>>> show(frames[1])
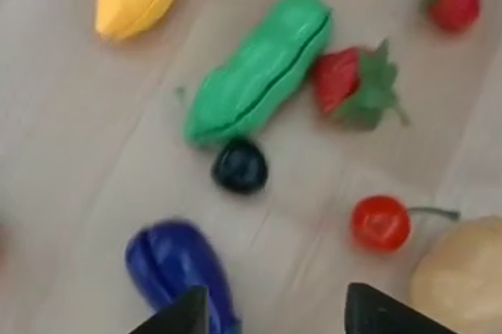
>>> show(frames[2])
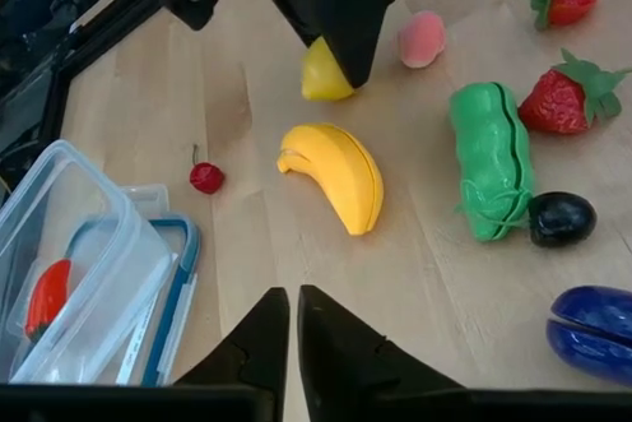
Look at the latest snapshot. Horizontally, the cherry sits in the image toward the left.
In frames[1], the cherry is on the right.
